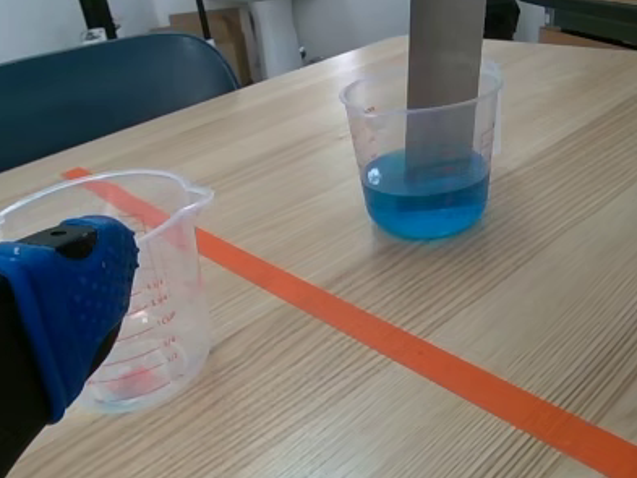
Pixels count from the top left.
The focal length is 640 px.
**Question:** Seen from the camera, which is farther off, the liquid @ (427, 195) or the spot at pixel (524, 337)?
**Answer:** That's the liquid @ (427, 195).

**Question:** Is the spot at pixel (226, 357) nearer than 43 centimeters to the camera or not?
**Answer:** yep

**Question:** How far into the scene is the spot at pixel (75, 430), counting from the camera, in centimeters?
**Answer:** 28.1 centimeters, roughly.

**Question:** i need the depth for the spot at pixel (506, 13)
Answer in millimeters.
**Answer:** The camera is 2408 millimeters from the spot at pixel (506, 13).

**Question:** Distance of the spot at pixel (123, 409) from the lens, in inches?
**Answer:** Approximately 11.3 inches.

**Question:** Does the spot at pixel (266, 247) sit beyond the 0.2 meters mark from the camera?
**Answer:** yep

